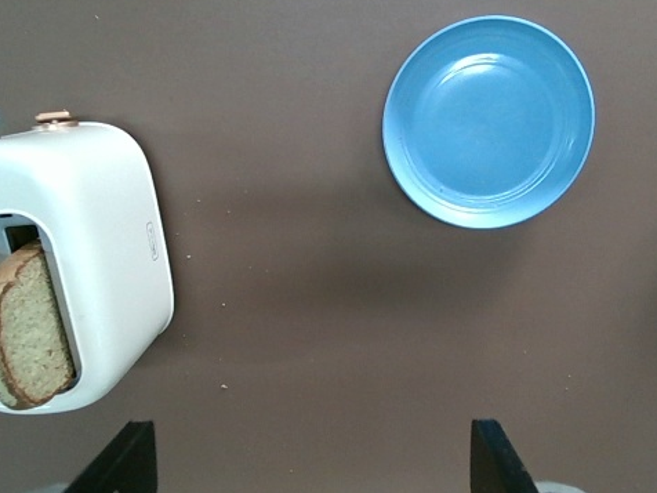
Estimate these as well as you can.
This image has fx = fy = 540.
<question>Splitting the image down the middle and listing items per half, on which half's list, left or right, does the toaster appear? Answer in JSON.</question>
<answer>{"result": "left"}</answer>
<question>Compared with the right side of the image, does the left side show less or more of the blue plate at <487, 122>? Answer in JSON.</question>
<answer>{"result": "less"}</answer>
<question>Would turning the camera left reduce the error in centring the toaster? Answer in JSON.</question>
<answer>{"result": "yes"}</answer>
